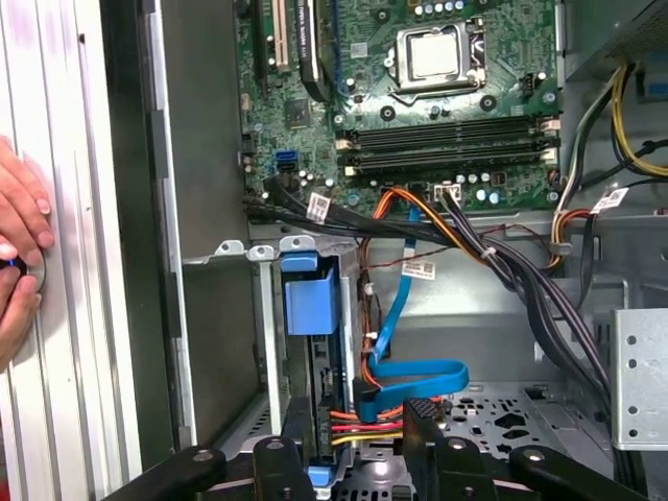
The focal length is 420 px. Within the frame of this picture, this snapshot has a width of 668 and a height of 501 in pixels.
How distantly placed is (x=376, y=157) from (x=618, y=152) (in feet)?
0.546

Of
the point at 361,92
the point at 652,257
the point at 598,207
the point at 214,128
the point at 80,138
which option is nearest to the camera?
the point at 652,257

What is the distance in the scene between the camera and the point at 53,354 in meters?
0.411

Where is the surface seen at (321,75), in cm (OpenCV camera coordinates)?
(-0.7, -12.3, 27.9)

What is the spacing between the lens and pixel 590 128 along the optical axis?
0.972ft

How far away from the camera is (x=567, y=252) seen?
280 mm

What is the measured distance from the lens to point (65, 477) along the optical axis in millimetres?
416

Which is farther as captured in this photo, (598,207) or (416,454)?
(598,207)

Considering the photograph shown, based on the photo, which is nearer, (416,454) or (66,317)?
(416,454)

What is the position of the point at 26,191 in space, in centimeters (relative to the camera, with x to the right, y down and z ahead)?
(-28.4, -6.0, 38.0)

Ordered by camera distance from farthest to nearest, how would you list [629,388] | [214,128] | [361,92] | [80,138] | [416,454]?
1. [80,138]
2. [361,92]
3. [214,128]
4. [629,388]
5. [416,454]

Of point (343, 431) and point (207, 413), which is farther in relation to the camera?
point (207, 413)

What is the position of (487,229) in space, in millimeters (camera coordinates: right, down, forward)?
(122, -21, 323)

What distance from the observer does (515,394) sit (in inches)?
13.14

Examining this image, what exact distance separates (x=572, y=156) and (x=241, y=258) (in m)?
0.250

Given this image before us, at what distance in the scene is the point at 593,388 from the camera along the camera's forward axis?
20.8 cm

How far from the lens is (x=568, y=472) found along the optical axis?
9.8 centimetres

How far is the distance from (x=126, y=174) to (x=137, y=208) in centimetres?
1.6

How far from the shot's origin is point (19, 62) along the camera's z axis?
1.298ft

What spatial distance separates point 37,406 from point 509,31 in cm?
55.1

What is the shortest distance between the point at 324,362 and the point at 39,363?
36.4cm

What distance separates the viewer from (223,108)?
0.311 m

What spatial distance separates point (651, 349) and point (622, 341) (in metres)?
0.012
